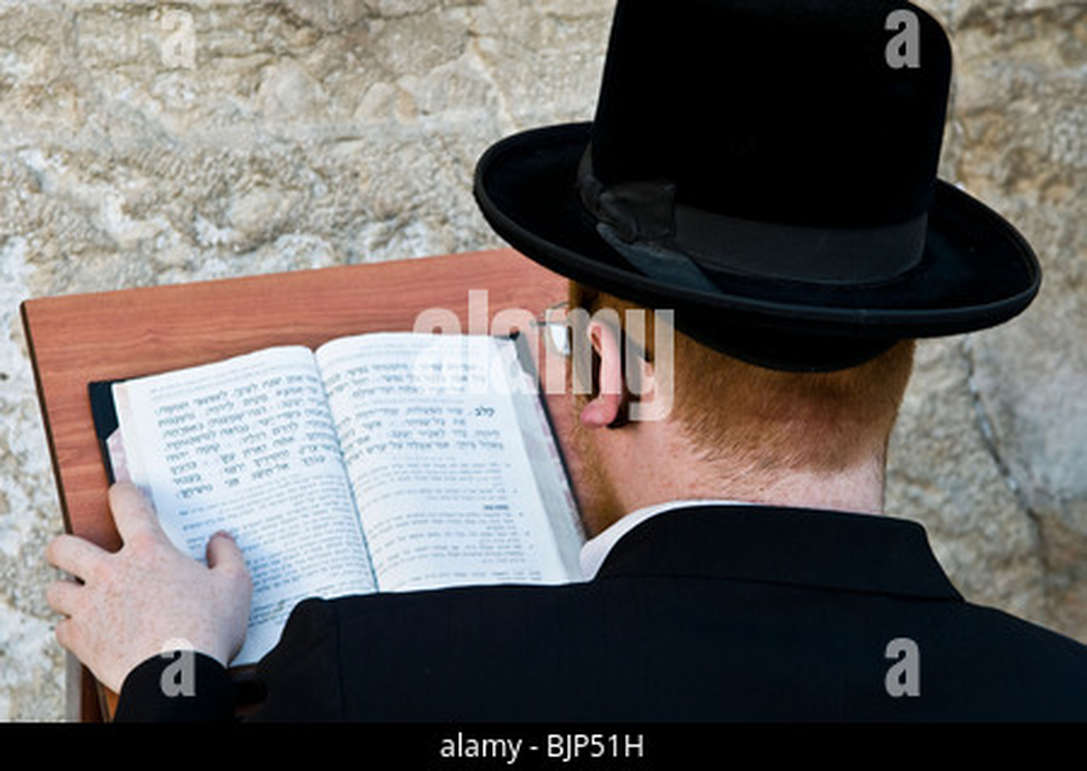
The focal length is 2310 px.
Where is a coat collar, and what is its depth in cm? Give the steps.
Location: (786, 549)
Edges: (622, 540), (936, 559)
Span in pixels = sqrt((936 - 622)^2 + (559 - 540)^2) = 315 px
Actual span: about 17.9 cm
Distance = focal length * actual span / span in pixels = 2310 * 17.9 / 315 = 131.3 cm
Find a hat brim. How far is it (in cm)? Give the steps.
Location: (882, 312)
Edges: (481, 206), (1027, 303)
Span in pixels = sqrt((1027 - 481)^2 + (303 - 206)^2) = 555 px
Actual span: about 33.2 cm
Distance = focal length * actual span / span in pixels = 2310 * 33.2 / 555 = 138.2 cm
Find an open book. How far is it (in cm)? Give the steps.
Location: (353, 470)
Edges: (107, 445), (566, 484)
Span in pixels = sqrt((566 - 107)^2 + (484 - 445)^2) = 461 px
Actual span: about 29.9 cm
Distance = focal length * actual span / span in pixels = 2310 * 29.9 / 461 = 149.8 cm
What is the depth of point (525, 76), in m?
2.003
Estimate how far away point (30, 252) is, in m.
1.858
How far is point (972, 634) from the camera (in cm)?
130.6
